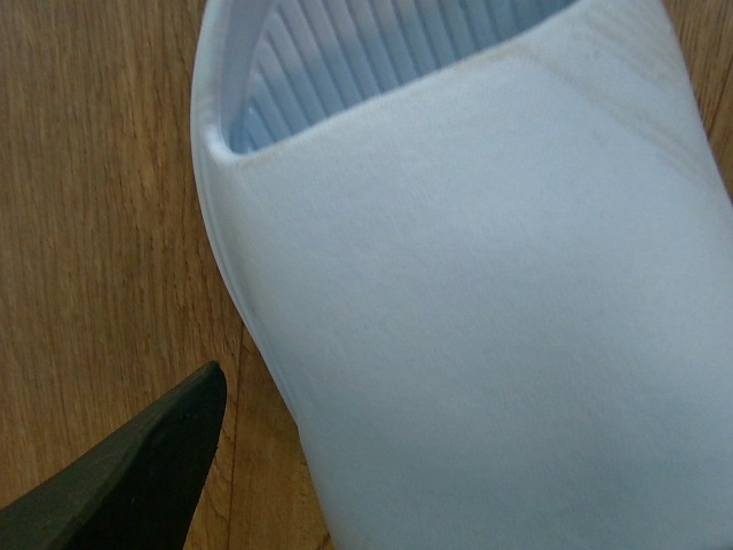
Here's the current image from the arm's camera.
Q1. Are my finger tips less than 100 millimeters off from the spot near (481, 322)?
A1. Yes

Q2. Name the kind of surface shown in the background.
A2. a brown wood-grain surface

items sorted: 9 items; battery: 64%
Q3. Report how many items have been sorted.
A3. 9 items

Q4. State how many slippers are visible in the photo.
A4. one

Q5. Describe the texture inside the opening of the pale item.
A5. It has a row of parallel raised ridges.

